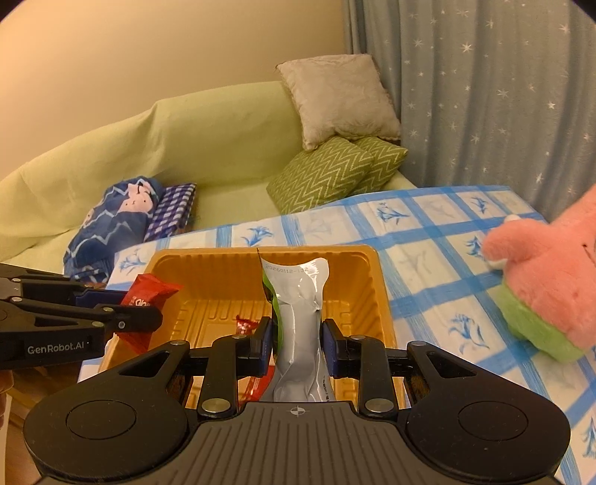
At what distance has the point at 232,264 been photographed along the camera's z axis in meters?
0.32

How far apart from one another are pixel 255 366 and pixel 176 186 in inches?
48.11

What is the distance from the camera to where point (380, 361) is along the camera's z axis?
79 millimetres

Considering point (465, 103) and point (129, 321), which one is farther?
point (465, 103)

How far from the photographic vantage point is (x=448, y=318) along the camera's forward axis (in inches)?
11.67

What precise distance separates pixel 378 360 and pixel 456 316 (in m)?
0.28

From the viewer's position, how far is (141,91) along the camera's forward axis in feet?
3.35

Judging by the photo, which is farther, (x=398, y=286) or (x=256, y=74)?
(x=256, y=74)

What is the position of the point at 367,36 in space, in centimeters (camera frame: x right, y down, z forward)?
(32.9, -103.6, 96.8)

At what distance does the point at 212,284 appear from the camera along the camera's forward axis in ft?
1.10

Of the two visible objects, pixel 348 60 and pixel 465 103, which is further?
pixel 348 60

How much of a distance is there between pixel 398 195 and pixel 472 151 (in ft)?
1.39

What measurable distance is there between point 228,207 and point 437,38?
104.4 cm

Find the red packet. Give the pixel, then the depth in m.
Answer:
[149, 293], 0.190 m

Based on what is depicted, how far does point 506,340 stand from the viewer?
0.849 feet

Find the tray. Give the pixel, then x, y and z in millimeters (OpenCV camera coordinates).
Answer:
(376,284), at (78, 25, 267)

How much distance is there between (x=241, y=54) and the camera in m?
1.05

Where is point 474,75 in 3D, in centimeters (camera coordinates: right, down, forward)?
(48.7, -50.3, 52.6)

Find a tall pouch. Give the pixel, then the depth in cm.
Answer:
(298, 295), 14.1 cm

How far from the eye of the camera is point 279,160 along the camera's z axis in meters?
1.18
